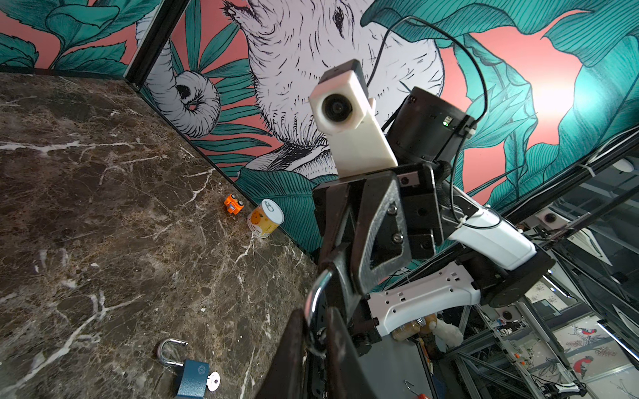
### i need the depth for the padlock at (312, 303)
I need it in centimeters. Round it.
It's about 9 cm away.

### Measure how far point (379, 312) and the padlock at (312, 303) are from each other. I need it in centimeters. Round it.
They're about 40 cm apart.

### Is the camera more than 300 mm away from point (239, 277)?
Yes.

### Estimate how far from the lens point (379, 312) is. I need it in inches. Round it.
17 in from the camera.

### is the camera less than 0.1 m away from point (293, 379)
Yes.

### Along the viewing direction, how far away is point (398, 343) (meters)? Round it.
Around 0.77 m.

